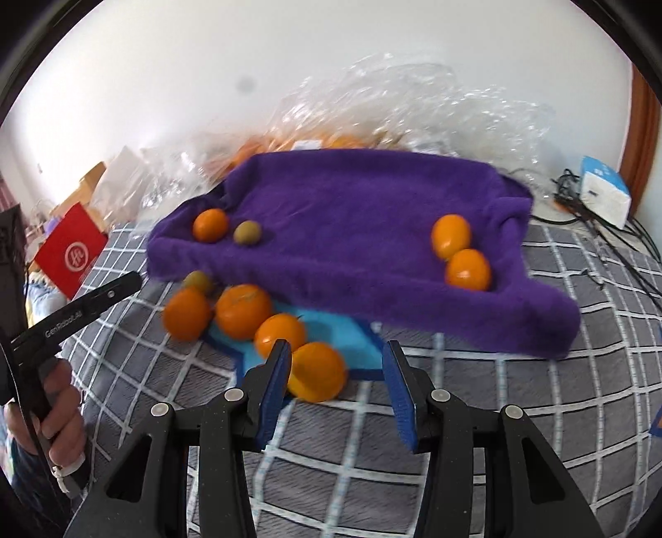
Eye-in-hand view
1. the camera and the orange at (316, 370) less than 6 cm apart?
no
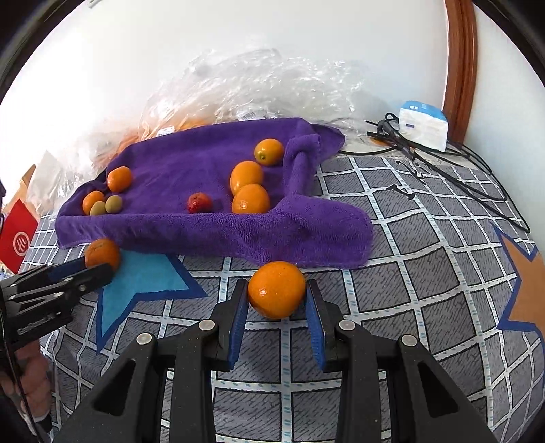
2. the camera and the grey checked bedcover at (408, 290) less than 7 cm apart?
no
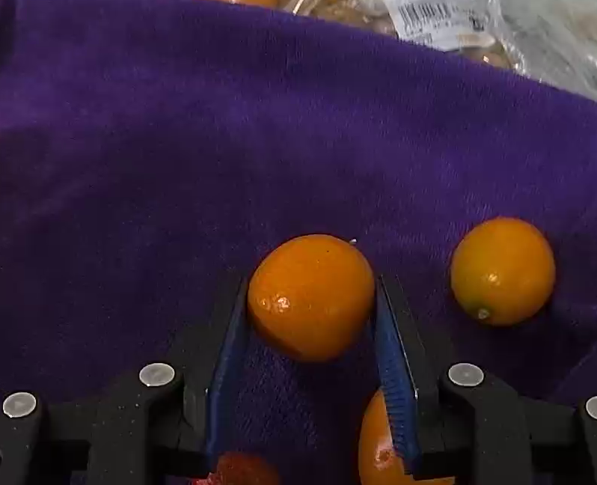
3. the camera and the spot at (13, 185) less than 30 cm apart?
yes
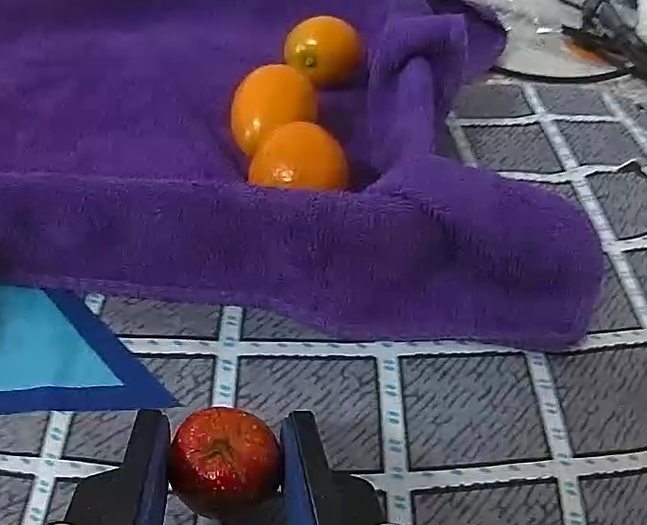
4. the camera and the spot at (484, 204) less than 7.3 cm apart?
no
